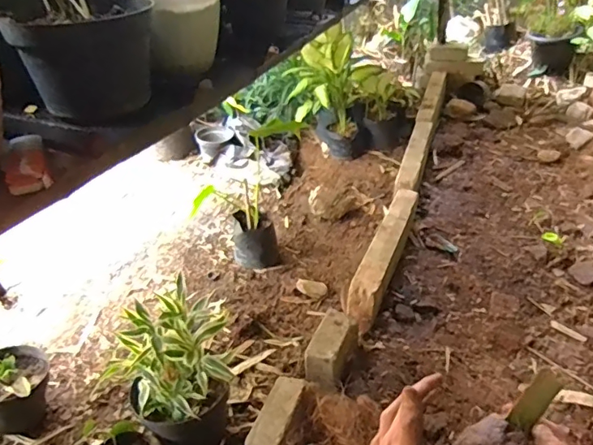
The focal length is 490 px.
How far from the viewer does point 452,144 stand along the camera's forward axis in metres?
2.163

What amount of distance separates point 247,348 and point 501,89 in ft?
6.419

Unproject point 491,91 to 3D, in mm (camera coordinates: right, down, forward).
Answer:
(986, -664, 2504)

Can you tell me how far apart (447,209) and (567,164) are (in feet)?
1.833

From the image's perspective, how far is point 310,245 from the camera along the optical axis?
67.74 inches

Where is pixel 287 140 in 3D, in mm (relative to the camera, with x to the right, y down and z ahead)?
(-42, -382, 2315)

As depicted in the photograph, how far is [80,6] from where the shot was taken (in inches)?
29.69

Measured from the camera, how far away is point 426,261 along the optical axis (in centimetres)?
157.6

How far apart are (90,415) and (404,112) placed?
1930 mm

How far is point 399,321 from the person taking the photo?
1.375 meters

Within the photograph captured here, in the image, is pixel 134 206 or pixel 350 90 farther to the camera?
pixel 350 90

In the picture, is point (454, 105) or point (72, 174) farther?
point (454, 105)

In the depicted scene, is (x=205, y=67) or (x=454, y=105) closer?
(x=205, y=67)

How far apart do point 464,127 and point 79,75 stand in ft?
6.374

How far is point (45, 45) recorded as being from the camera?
0.615m

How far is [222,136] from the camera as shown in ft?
7.106

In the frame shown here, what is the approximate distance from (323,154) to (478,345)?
1.232 m

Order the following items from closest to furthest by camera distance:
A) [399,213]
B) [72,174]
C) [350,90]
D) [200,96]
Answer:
[72,174] < [200,96] < [399,213] < [350,90]

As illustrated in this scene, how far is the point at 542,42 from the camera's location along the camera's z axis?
2528 mm

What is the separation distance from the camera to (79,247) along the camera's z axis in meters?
1.986

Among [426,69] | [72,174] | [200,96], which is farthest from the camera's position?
[426,69]

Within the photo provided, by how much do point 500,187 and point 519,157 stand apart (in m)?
0.267

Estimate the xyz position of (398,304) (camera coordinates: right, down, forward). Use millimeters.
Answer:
(295, 238, 1428)
